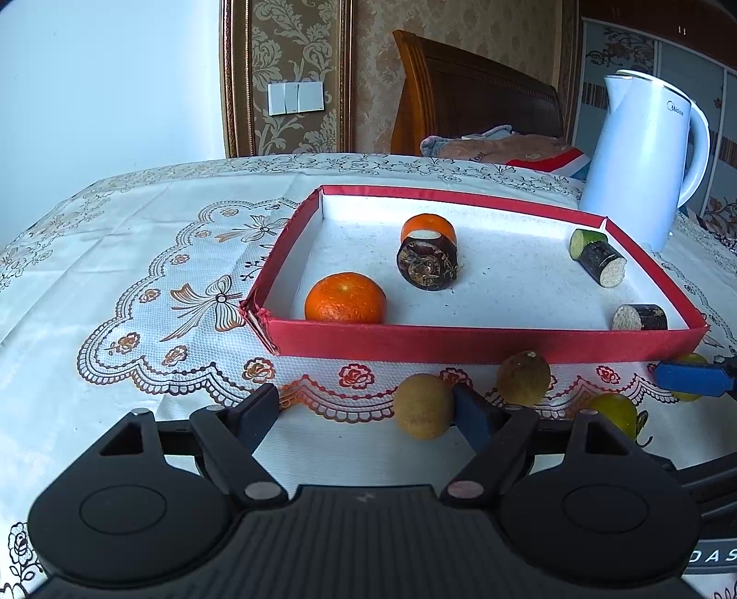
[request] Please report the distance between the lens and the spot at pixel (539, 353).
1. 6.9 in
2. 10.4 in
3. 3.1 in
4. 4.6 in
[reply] 1.
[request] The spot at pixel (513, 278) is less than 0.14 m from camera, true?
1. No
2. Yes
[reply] 1.
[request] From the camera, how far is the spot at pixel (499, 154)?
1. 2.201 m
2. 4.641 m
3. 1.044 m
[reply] 3.
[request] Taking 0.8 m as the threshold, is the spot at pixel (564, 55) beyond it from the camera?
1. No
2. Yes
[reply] 2.
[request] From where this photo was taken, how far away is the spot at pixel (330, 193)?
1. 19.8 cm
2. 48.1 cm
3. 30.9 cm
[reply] 3.
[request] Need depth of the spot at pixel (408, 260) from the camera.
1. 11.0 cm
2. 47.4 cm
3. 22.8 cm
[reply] 3.
